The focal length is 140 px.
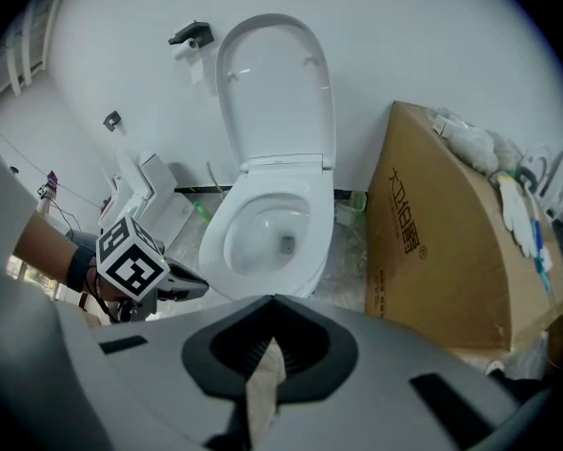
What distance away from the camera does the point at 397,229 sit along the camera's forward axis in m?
0.427

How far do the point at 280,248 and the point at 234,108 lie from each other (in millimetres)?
626

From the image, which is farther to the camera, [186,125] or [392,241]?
[186,125]

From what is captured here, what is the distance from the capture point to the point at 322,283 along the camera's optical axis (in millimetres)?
718

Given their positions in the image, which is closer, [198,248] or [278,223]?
[278,223]

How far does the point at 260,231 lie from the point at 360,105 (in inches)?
28.03

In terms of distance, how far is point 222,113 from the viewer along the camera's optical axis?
40.0 centimetres

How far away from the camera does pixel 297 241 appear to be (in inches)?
26.74

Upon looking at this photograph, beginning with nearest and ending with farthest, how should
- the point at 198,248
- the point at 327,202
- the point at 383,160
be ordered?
1. the point at 327,202
2. the point at 383,160
3. the point at 198,248

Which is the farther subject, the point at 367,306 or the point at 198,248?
the point at 198,248

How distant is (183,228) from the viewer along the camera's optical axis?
3.678ft

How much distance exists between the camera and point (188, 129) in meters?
0.722

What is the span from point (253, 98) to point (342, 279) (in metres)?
0.886

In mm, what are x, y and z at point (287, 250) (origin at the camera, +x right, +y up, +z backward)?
(28, -121, -696)

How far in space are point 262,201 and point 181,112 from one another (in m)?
0.801

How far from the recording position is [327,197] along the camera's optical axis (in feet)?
1.456

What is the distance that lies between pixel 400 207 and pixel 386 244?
165mm

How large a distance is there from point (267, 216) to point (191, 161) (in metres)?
0.883

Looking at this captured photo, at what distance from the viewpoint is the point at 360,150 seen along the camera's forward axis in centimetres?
64.7

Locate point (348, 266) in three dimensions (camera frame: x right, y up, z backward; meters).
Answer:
(0.366, -0.224, -0.740)

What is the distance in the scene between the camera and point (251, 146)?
1.701ft

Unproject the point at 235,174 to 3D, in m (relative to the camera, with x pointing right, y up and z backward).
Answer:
(-0.341, 0.387, -1.009)

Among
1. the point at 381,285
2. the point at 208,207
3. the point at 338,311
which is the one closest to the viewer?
the point at 338,311
